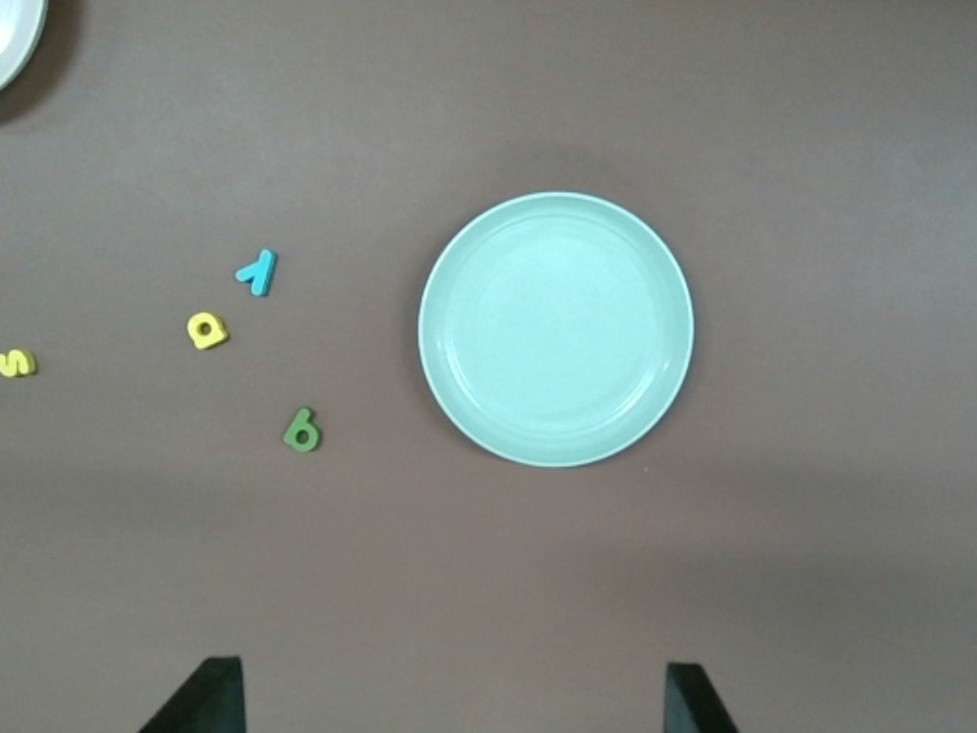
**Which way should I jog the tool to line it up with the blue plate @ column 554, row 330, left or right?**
right

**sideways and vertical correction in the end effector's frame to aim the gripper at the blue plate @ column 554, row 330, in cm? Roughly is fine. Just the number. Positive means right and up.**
(5, 8)

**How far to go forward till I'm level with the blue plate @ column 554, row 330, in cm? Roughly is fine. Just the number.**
38

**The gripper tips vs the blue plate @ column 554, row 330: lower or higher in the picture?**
lower

